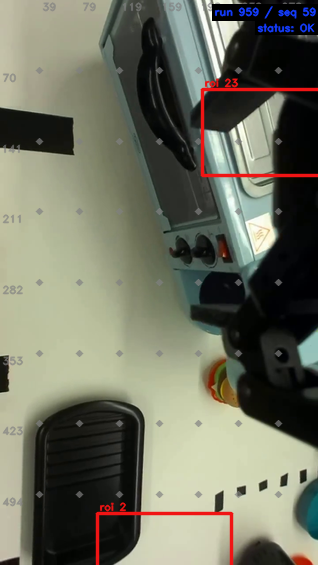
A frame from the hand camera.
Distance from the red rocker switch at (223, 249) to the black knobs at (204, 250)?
0.035 m
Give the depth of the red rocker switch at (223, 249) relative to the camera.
0.344 m
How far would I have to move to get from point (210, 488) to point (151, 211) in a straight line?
0.491 m
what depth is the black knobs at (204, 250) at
0.375 m
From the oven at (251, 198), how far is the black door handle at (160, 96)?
0.129 m
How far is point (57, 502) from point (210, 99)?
0.540 m
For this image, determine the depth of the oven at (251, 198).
0.326 m
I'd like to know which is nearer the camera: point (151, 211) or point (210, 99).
point (210, 99)
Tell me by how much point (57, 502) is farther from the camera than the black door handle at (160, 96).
0.166 m
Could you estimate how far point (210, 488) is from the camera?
0.572 m
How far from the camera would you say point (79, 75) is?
0.445 m
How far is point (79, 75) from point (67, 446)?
0.519 m
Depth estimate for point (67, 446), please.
0.464 m
